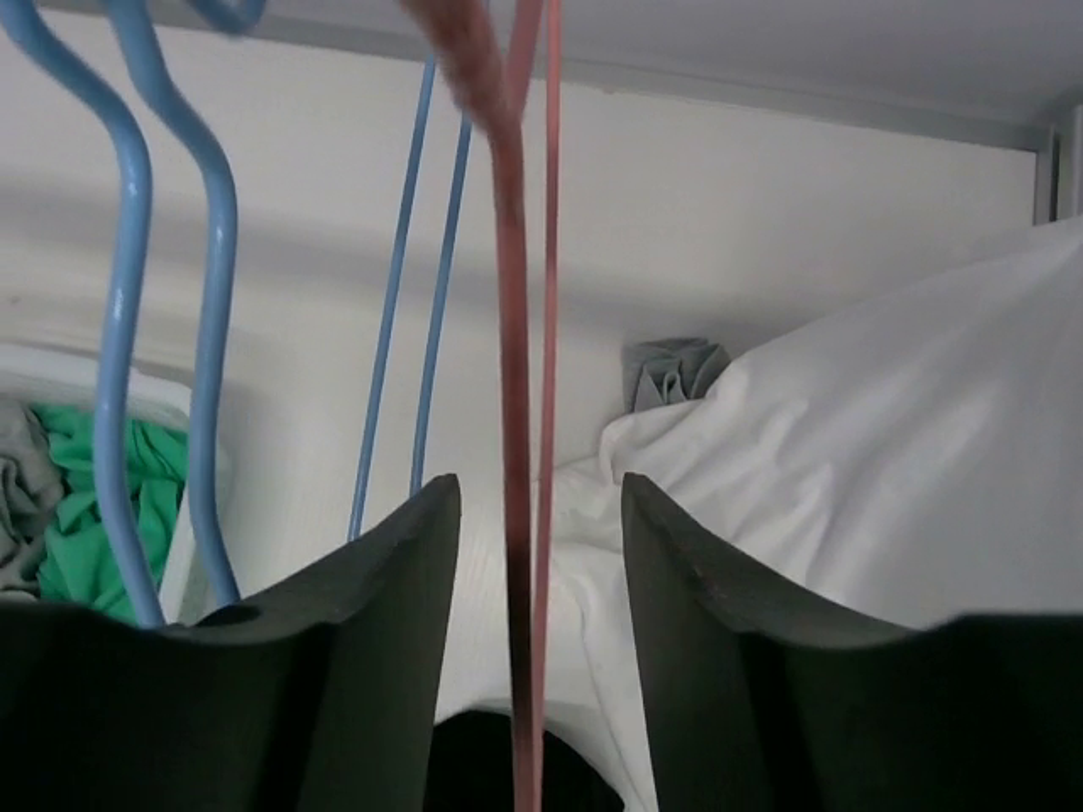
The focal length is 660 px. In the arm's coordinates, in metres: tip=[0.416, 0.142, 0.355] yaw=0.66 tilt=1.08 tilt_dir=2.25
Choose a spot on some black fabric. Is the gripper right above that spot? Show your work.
Black fabric: pixel (471, 743)
Where the gripper would land: (557, 529)
Offset right in the picture ≈ -0.059 m
Offset up in the picture ≈ -0.144 m
Picture right, in the arm's axes = (cos(yaw), sin(yaw)) = (cos(0.66), sin(0.66)) = (0.790, 0.613)
Picture up, in the arm's axes = (-sin(yaw), cos(yaw)) = (-0.613, 0.790)
Move = offset right × picture right + offset up × picture up = -0.059 × (0.790, 0.613) + (-0.144) × (-0.613, 0.790) = (0.042, -0.150) m
Goal = tip + move = (0.416, 0.142) + (0.042, -0.150) = (0.458, -0.008) m
Length of the move = √(0.042² + (-0.150)²) = 0.156 m
Lined up (within 0.02 m)? 0.156 ≥ 0.02, so no
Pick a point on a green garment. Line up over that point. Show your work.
Green garment: pixel (80, 574)
Where the gripper would land: (557, 529)
Offset right in the picture ≈ -0.271 m
Offset up in the picture ≈ -0.029 m
Picture right, in the arm's axes = (cos(yaw), sin(yaw)) = (cos(0.66), sin(0.66)) = (0.790, 0.613)
Picture up, in the arm's axes = (-sin(yaw), cos(yaw)) = (-0.613, 0.790)
Move = offset right × picture right + offset up × picture up = -0.271 × (0.790, 0.613) + (-0.029) × (-0.613, 0.790) = (-0.196, -0.189) m
Goal = tip + move = (0.416, 0.142) + (-0.196, -0.189) = (0.220, -0.047) m
Length of the move = √((-0.196)² + (-0.189)²) = 0.272 m
Already lined up (within 0.02 m)? 0.272 ≥ 0.02, so no
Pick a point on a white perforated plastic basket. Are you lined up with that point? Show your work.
White perforated plastic basket: pixel (36, 376)
Where the gripper would land: (557, 529)
Offset right in the picture ≈ -0.323 m
Offset up in the picture ≈ 0.091 m
Picture right, in the arm's axes = (cos(yaw), sin(yaw)) = (cos(0.66), sin(0.66)) = (0.790, 0.613)
Picture up, in the arm's axes = (-sin(yaw), cos(yaw)) = (-0.613, 0.790)
Move = offset right × picture right + offset up × picture up = -0.323 × (0.790, 0.613) + 0.091 × (-0.613, 0.790) = (-0.311, -0.126) m
Goal = tip + move = (0.416, 0.142) + (-0.311, -0.126) = (0.105, 0.016) m
Length of the move = √((-0.311)² + (-0.126)²) = 0.336 m
Lined up (within 0.02 m)? 0.336 ≥ 0.02, so no
